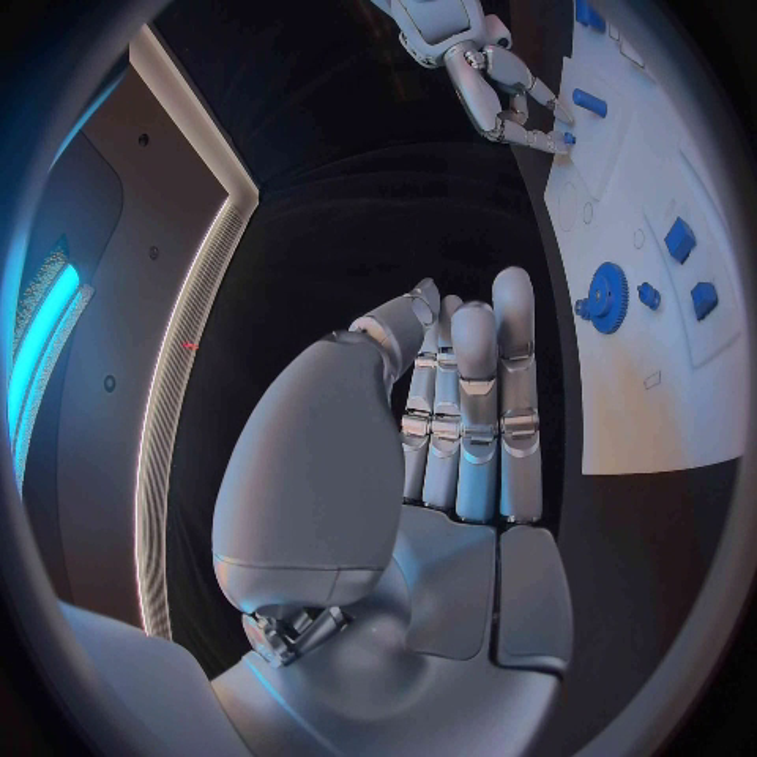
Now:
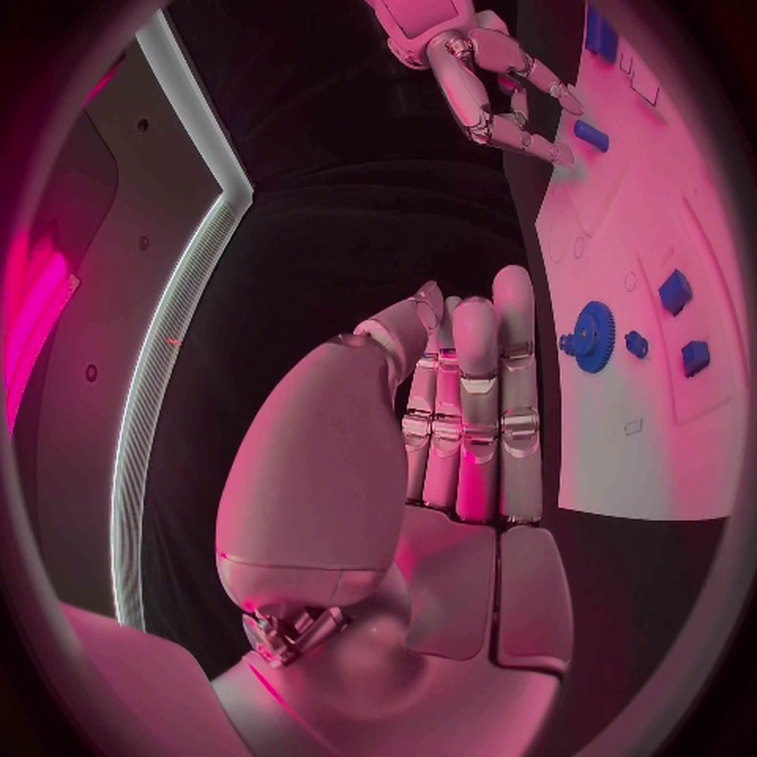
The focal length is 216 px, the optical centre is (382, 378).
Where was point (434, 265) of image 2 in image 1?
[443, 247]
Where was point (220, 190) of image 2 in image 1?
[225, 194]
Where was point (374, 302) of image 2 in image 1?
[384, 290]
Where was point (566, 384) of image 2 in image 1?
[583, 348]
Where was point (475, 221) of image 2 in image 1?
[483, 200]
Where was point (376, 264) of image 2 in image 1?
[387, 250]
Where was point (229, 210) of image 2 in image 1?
[236, 212]
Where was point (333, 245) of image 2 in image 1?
[343, 235]
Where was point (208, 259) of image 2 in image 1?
[219, 262]
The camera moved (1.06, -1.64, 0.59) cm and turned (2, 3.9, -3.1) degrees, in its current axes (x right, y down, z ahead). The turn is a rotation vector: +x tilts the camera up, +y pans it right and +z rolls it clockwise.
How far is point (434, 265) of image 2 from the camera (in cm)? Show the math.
Same point in image 1: (443, 247)
Lens distortion: too large to triangulate
Estimated depth ≈ 66.0 cm
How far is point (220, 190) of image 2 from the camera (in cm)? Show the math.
Same point in image 1: (225, 194)
Lens distortion: too large to triangulate
Estimated depth ≈ 102.5 cm
